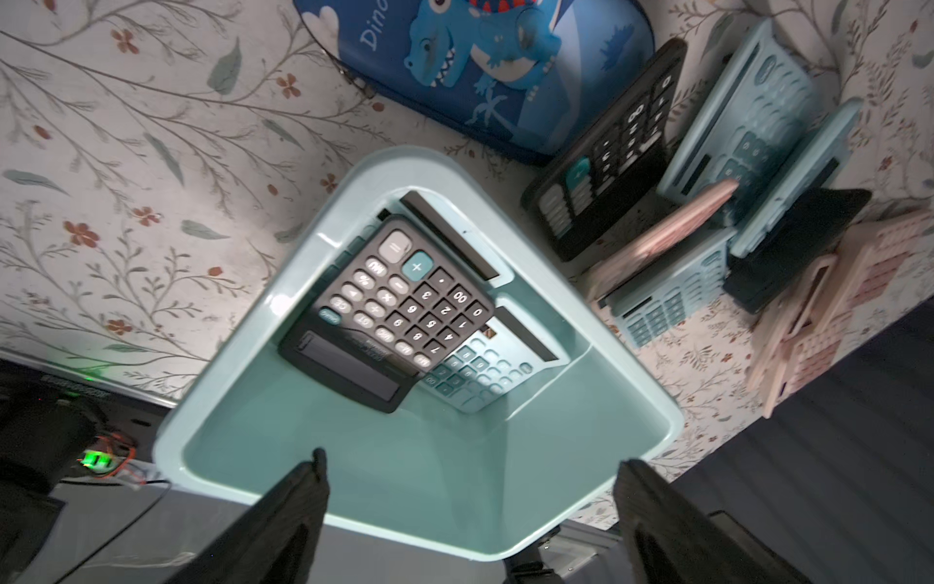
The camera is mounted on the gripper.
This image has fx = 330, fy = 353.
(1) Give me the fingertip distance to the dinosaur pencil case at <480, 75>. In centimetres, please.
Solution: 20.9 centimetres
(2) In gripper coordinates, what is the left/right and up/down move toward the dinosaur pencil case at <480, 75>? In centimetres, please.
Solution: right 0.9 centimetres, then up 10.8 centimetres
